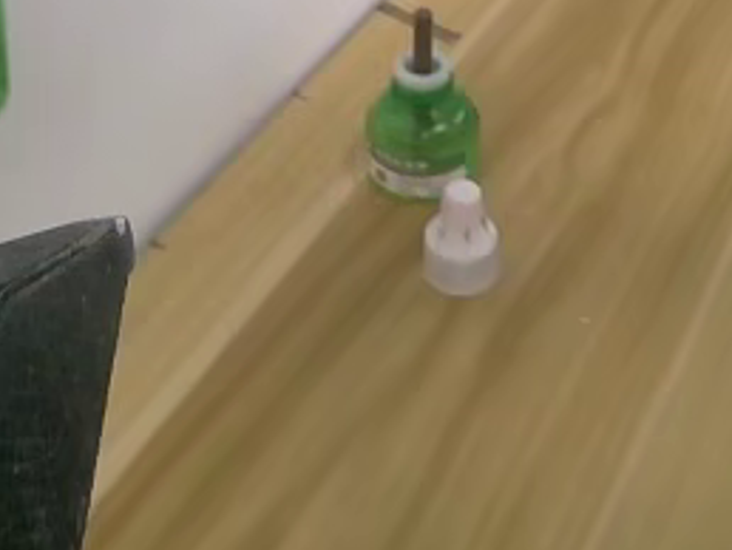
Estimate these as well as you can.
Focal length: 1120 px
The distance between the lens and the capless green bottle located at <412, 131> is 41.8 cm.
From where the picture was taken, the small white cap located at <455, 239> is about 39.2 cm away.
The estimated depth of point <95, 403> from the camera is 9.2 cm.
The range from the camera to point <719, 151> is 43.9 cm.
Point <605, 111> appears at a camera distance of 45.8 cm.
